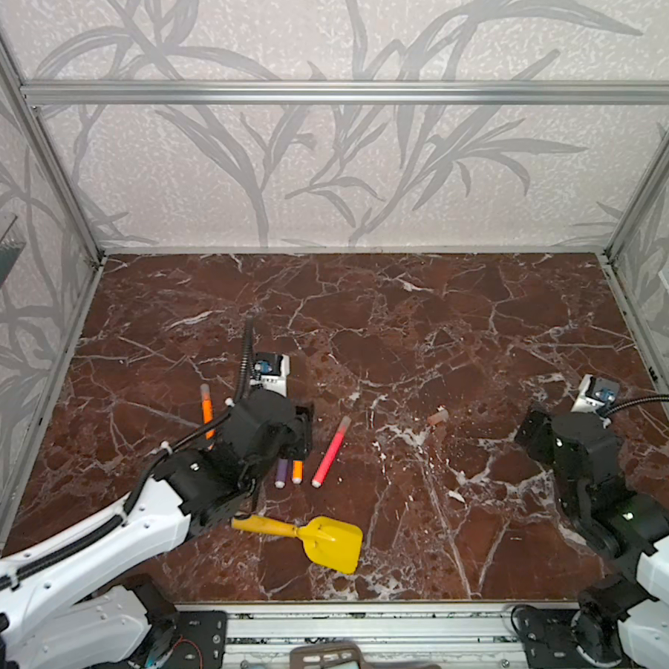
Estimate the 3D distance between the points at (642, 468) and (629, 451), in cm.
3.5
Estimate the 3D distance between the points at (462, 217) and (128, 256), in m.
0.76
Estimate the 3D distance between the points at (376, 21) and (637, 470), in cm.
86.0
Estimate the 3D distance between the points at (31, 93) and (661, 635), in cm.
120.7
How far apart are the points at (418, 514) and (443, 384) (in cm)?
24.8
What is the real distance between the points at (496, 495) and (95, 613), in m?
0.61
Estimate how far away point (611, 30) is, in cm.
91.1
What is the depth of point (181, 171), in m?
1.12
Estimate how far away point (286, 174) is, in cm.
113.6
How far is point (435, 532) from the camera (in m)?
0.85
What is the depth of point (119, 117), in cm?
102.6
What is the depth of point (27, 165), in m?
1.03
